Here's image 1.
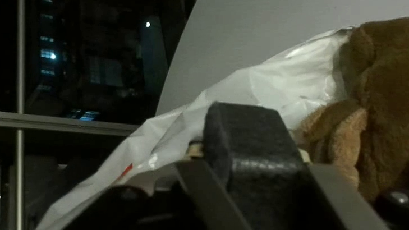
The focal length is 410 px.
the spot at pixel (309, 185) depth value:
13.8 cm
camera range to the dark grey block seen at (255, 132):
14.4 cm
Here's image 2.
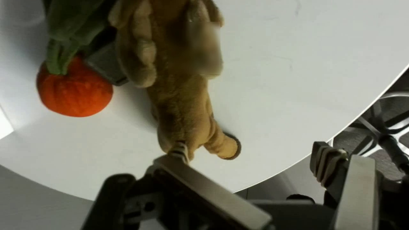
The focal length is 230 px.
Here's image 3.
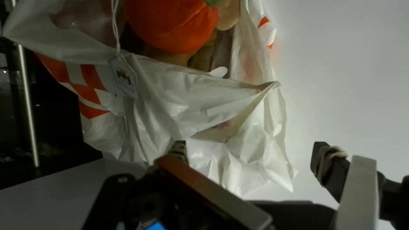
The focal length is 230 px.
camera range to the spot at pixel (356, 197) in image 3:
8.9 cm
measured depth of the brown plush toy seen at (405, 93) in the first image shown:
17.9 cm
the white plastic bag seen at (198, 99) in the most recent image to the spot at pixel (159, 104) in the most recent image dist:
3.8 cm
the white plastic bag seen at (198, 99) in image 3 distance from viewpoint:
22.0 cm
